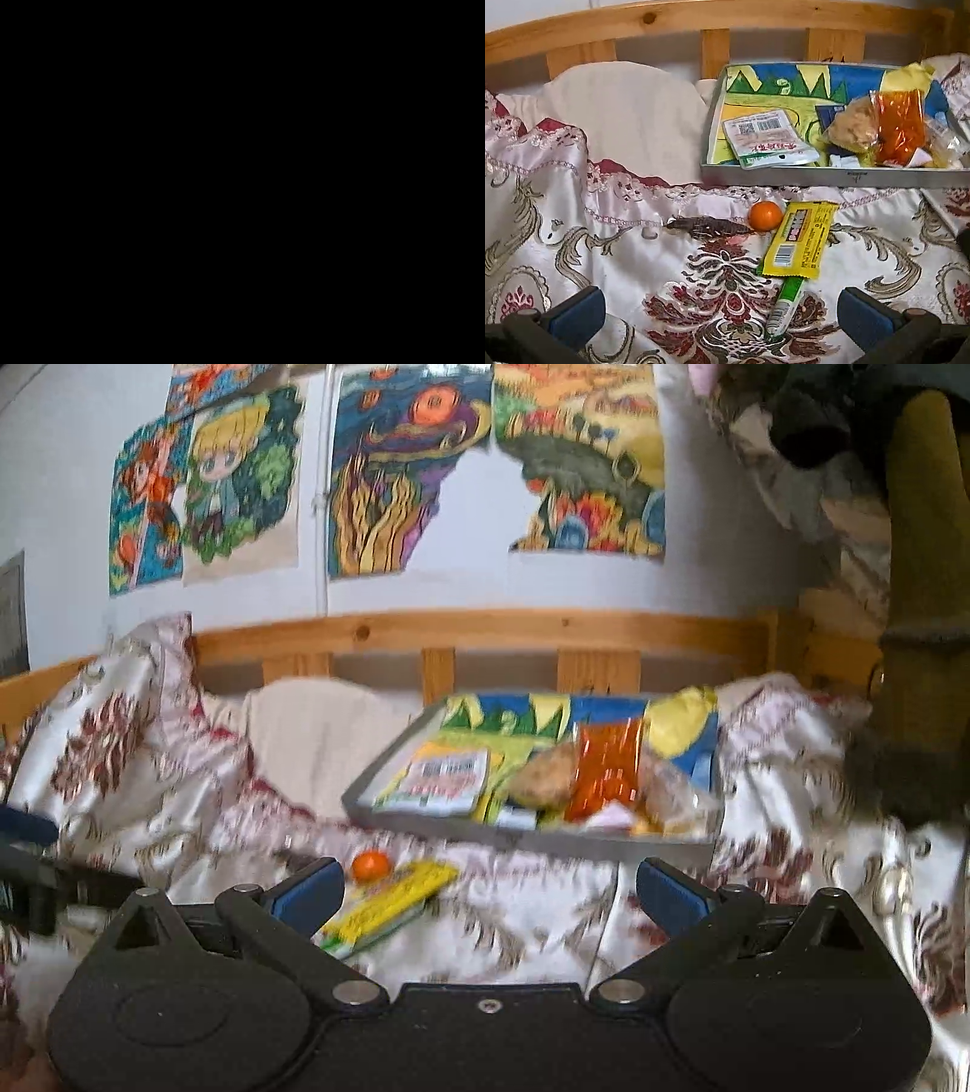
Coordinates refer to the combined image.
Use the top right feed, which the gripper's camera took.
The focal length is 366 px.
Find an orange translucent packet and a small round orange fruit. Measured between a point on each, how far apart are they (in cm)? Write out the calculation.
Orange translucent packet: at (899, 126), depth ≈ 41.4 cm
Small round orange fruit: at (765, 216), depth ≈ 37.3 cm
Difference across the image ≈ 20.9 cm
Depth difference = 41.4 - 37.3 = 4.1 cm
Total distance = √(difference across the image² + depth difference²) = √(20.9² + 4.1²) = 21.3 cm
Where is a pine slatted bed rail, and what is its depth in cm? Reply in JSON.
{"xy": [670, 15], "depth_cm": 52.4}
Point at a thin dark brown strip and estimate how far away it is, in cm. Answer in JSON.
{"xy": [710, 226], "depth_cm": 37.2}
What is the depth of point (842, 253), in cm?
34.6
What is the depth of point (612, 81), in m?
0.51
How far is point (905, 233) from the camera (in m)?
0.36
